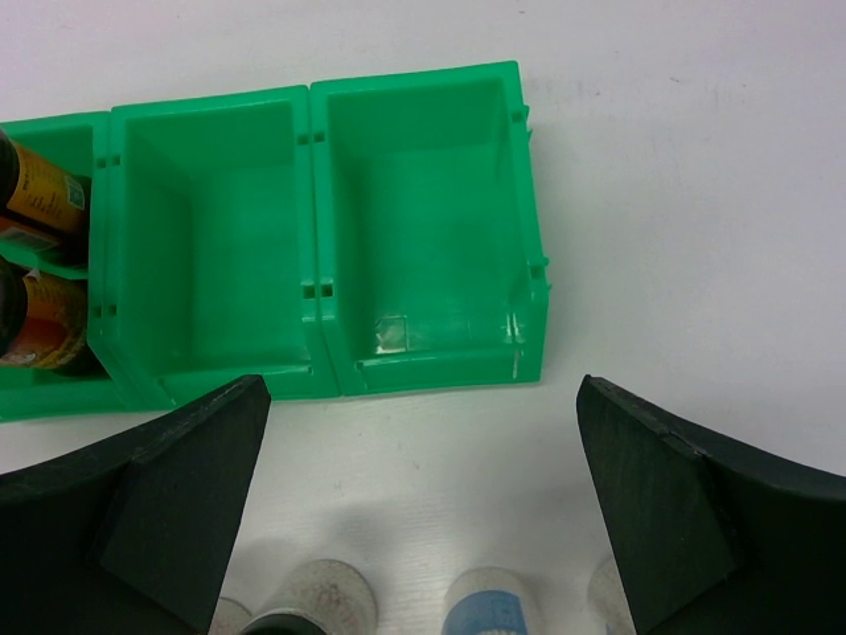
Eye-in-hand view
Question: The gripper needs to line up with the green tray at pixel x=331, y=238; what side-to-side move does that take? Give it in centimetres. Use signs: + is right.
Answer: -4.8

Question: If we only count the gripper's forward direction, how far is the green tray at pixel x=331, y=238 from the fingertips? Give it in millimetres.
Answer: 134

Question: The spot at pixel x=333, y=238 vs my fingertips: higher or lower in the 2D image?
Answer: higher

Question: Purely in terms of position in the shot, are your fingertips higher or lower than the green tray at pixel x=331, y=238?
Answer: lower

